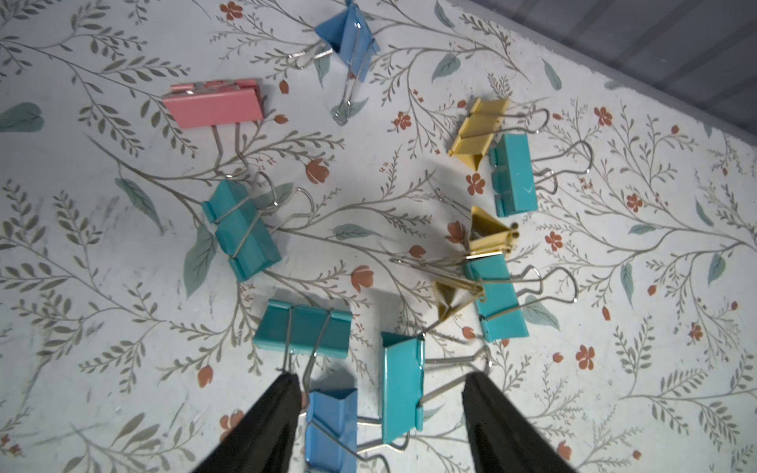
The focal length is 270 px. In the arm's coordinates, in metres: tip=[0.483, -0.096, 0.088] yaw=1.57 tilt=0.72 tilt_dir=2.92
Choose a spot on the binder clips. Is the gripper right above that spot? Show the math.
Binder clips: pixel (246, 229)
Spot straight below the gripper: (356, 351)
Gap right in the image ≈ -0.064 m
Gap up in the image ≈ 0.065 m
Image right, in the arm's axes = (cos(yaw), sin(yaw)) = (cos(1.57), sin(1.57)) = (0.001, 1.000)
Image up, in the arm's axes = (-sin(yaw), cos(yaw)) = (-1.000, 0.001)
Move = gap right * image right + gap up * image up = -0.064 * (0.001, 1.000) + 0.065 * (-1.000, 0.001) = (-0.065, -0.064) m
New position = tip + move = (0.483, -0.096) + (-0.065, -0.064) = (0.418, -0.160) m
Length of the move = sqrt((-0.065)^2 + (-0.064)^2) = 0.091 m
Lined up (within 0.02 m)? 0.091 >= 0.02, so no
